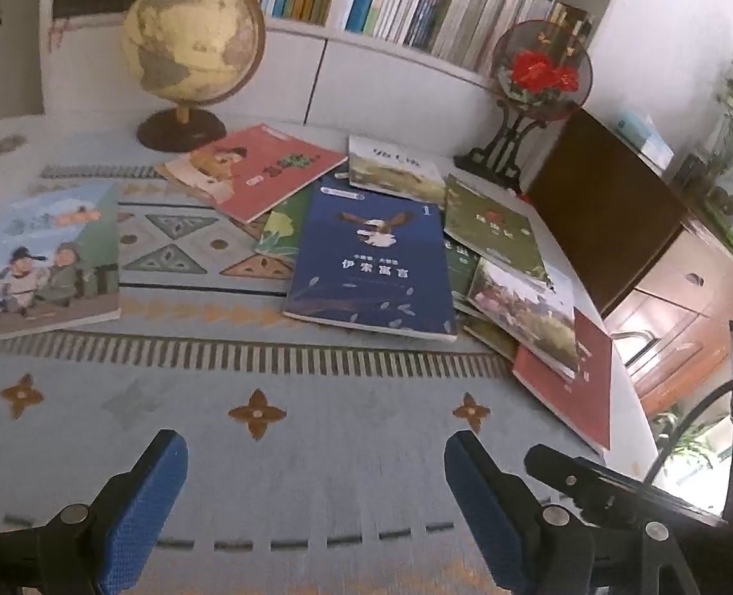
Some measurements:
Tell me how far into the scene pixel (335, 271) sits, measured from the camera. Looks like 393 millimetres.
How far off is pixel (477, 345) from whoever took this picture? Roughly 411 millimetres from the viewpoint.
I want the one farther from the camera, pixel (435, 226) or pixel (562, 483). Looks like pixel (435, 226).
In this image, which is closer: pixel (132, 339) or pixel (29, 207)? Pixel (132, 339) is closer to the camera.
What's the length of the vector from pixel (132, 339) to pixel (29, 207)? Approximately 256 millimetres.
Distance of pixel (379, 474) from camera < 550 millimetres? Write 1 for yes and 0 for no. 1
Find the real distance, not the image one, between pixel (477, 345) and pixel (335, 271). Around 172 millimetres.
Please compute the straight-line distance between pixel (562, 483) and pixel (379, 474). About 155 millimetres apart.
